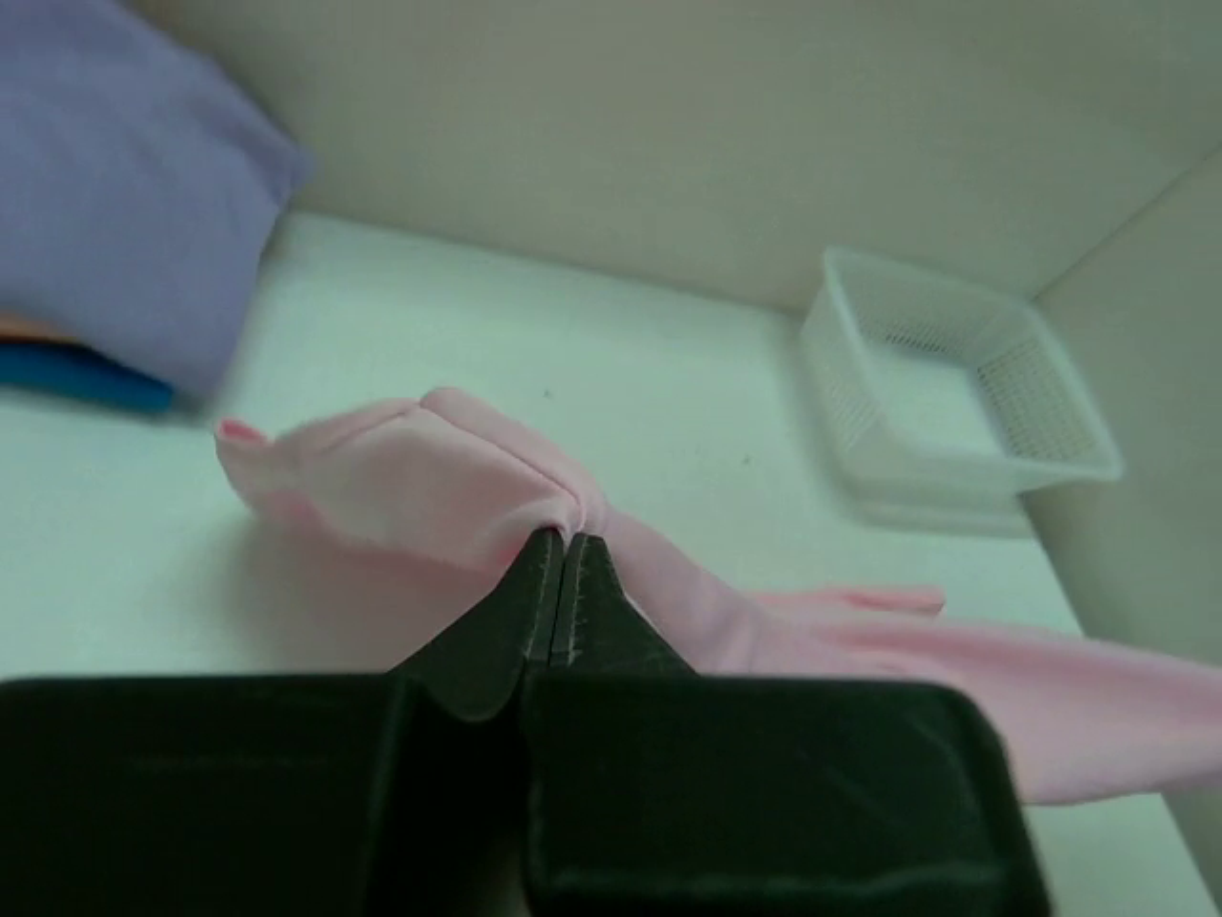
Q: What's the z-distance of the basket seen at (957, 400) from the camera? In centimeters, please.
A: About 92.2 cm.
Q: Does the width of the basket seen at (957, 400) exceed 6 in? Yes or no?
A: Yes
